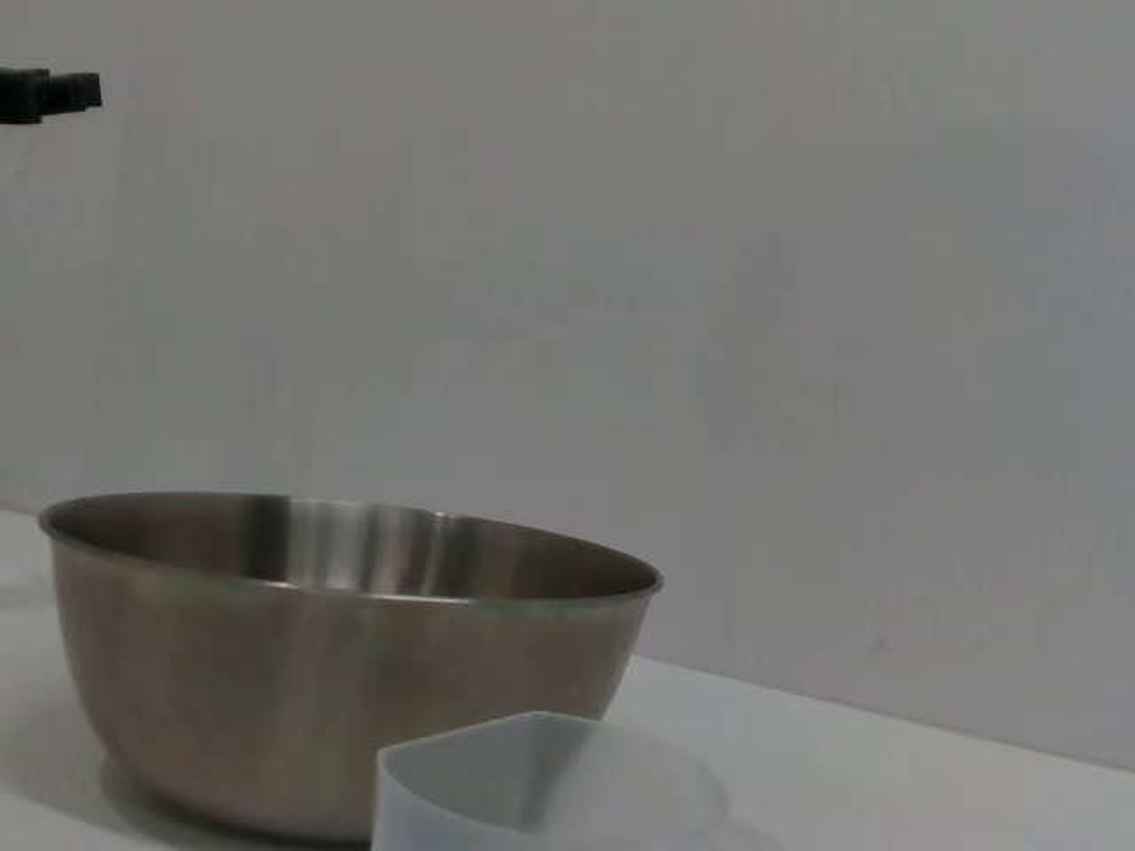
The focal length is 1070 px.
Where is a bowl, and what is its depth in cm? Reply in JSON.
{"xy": [337, 665], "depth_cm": 31.4}
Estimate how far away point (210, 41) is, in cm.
75.7
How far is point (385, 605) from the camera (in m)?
0.311
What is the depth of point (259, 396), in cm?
75.6
